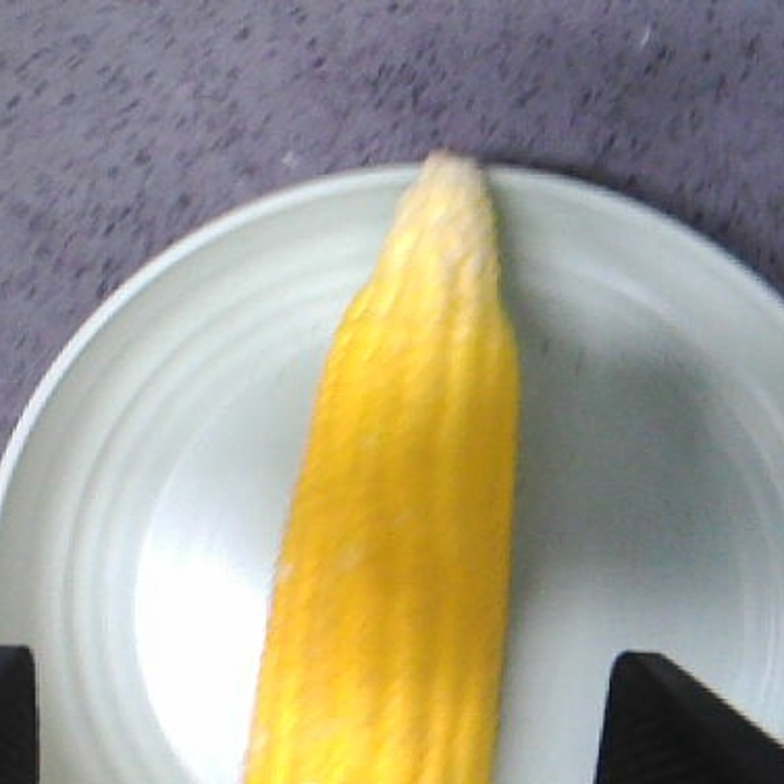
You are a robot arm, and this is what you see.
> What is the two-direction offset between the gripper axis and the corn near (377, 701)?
Shift 8 mm right and 43 mm down.
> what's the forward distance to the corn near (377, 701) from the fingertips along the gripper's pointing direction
About 69 mm along the axis.
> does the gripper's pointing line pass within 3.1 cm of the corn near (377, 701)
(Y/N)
N
